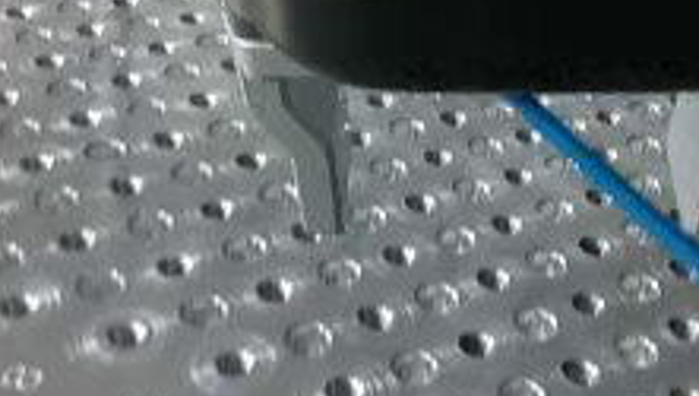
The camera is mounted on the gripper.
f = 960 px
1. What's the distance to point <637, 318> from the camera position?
0.191 m
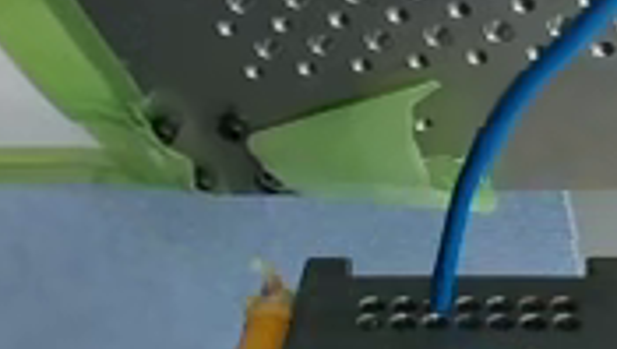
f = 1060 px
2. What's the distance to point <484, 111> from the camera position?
0.351 m
